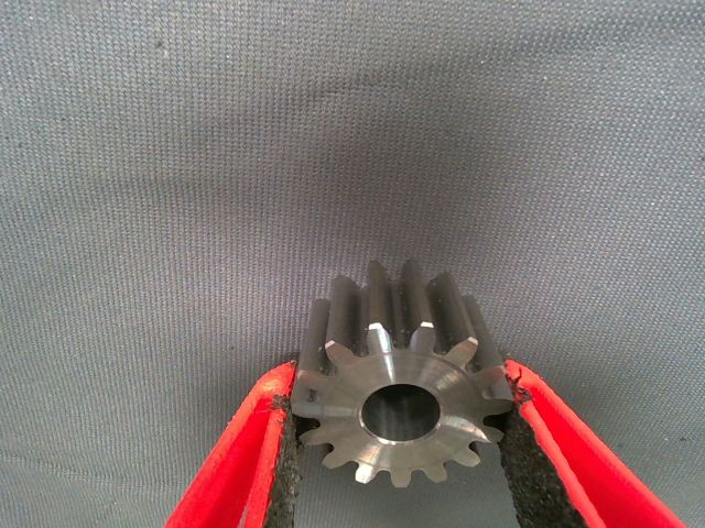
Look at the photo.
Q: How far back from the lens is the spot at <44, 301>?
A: Approximately 9.9 centimeters.
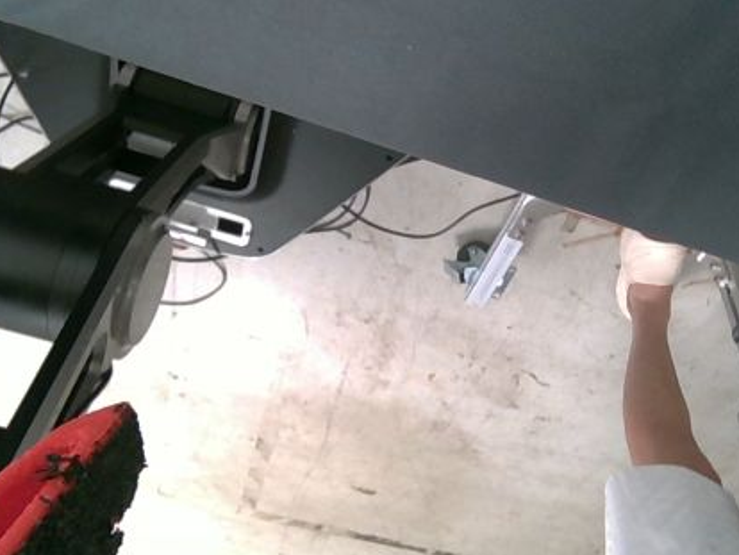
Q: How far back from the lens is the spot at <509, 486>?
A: Approximately 218.5 centimeters.
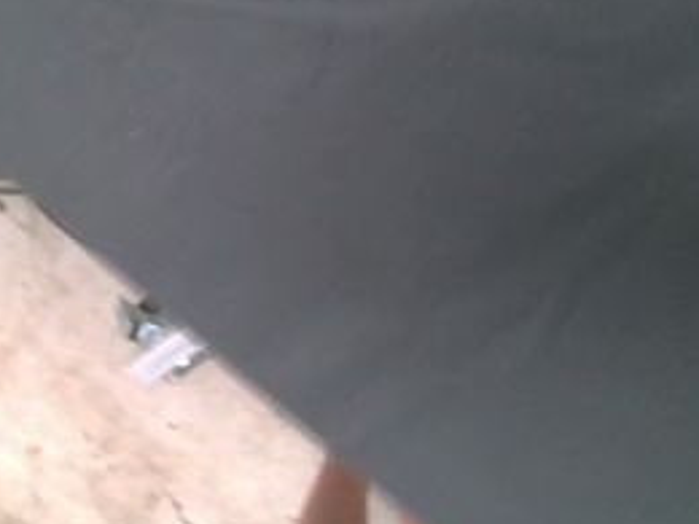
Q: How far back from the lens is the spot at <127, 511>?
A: Approximately 185.5 centimeters.
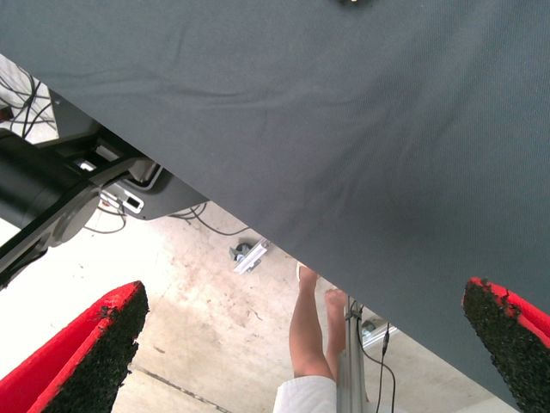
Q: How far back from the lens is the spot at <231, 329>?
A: Approximately 193.0 centimeters.
